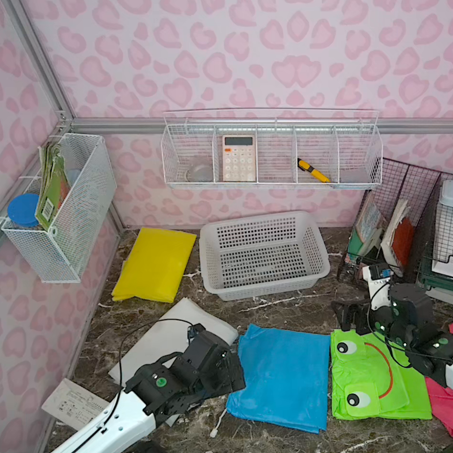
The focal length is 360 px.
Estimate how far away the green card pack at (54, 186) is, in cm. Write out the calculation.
Opposite edges: (50, 230), (57, 143)
Actual span ≈ 17.9 cm
Span in the image = sqrt((57 - 50)^2 + (230 - 143)^2) = 87 px
Depth = focal length * actual span / span in the image = 360 * 17.9 / 87 = 74.1 cm
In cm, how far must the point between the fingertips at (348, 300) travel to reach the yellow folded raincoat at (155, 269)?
61.5
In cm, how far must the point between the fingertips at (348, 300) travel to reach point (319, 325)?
18.7
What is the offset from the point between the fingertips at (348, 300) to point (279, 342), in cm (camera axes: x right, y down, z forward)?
-15.8, 11.7, 8.9
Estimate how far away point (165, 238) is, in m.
1.207
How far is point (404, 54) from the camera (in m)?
0.862
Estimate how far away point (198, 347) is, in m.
0.599
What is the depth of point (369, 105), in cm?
95.8
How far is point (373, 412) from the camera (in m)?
0.821
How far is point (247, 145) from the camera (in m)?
0.961
